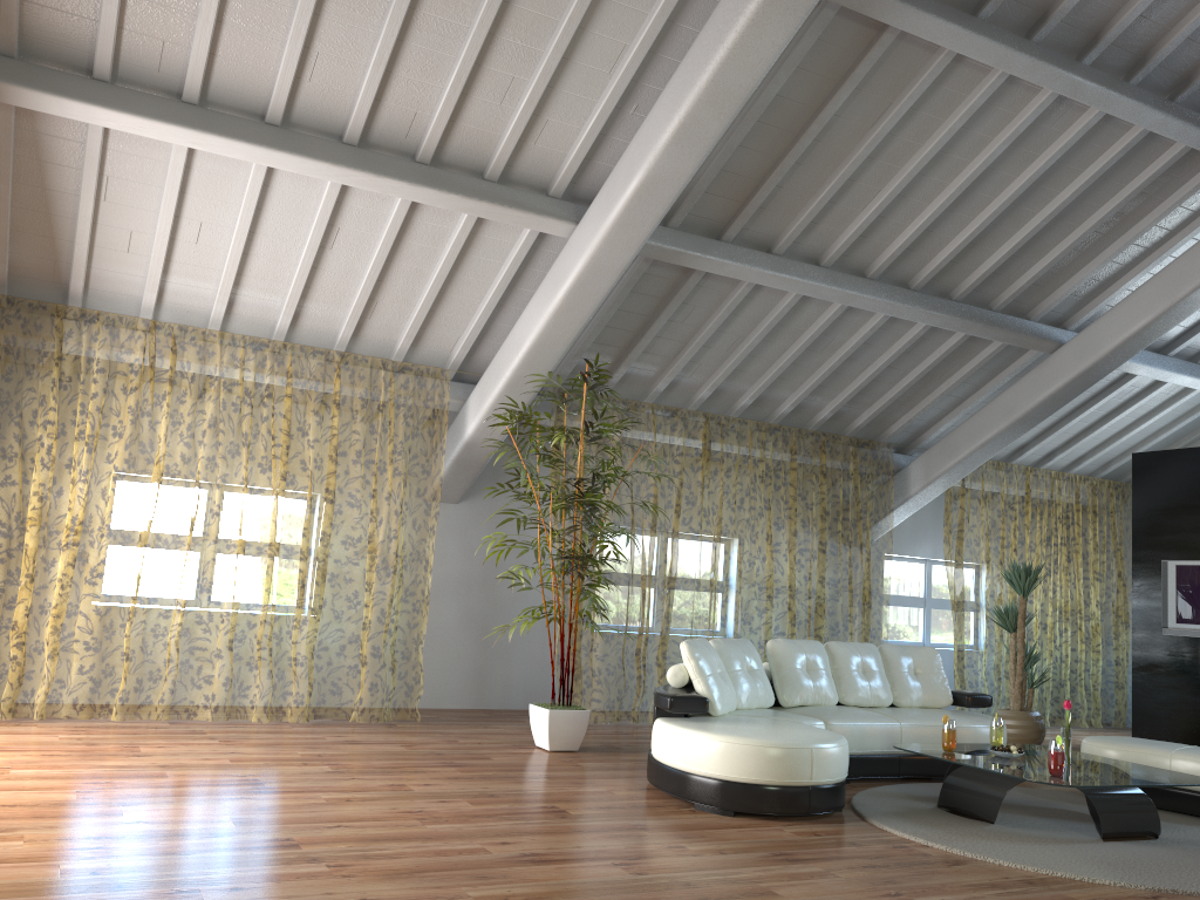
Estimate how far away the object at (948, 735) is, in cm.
551.1
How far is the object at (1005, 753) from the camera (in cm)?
546.3
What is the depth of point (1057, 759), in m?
4.869
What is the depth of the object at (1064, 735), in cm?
537.3
